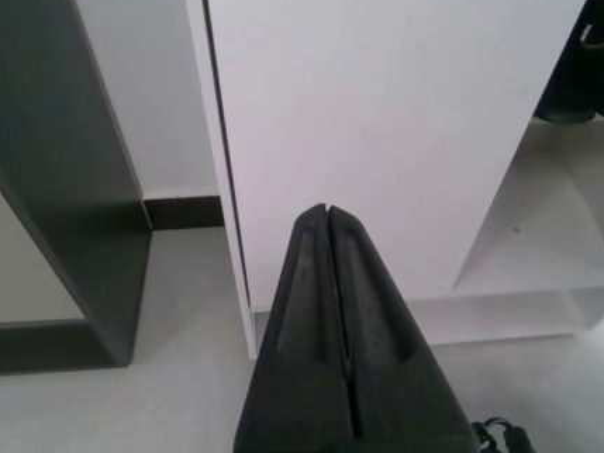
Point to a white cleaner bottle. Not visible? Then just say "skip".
skip

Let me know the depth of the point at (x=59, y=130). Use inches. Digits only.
16.8

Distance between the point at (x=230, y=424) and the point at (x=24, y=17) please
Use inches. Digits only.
18.1

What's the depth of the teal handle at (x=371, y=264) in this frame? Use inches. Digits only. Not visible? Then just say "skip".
skip

